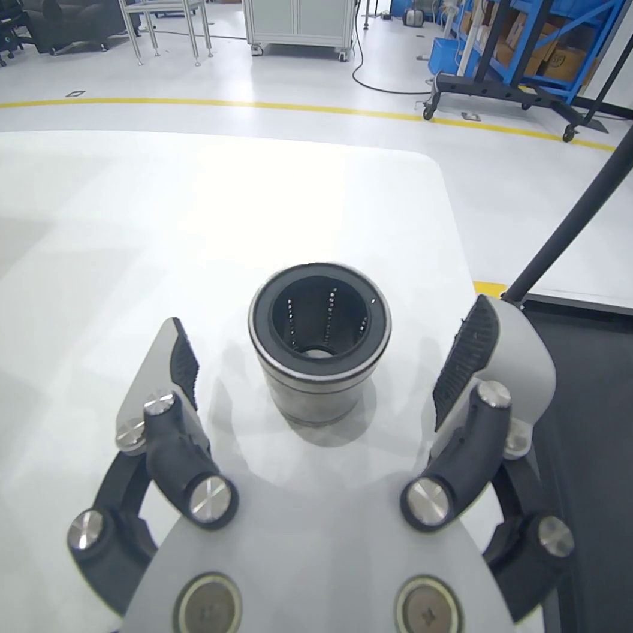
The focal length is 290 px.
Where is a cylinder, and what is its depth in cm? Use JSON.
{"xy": [317, 322], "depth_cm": 11.8}
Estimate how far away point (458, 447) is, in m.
0.068
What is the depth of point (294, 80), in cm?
207.6
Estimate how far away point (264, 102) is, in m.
1.830
